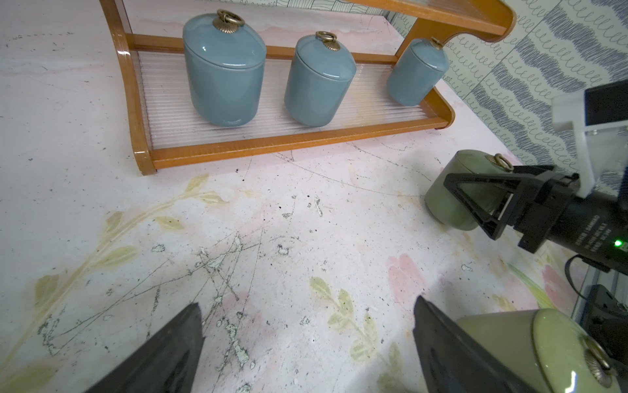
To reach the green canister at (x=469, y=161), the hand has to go right.
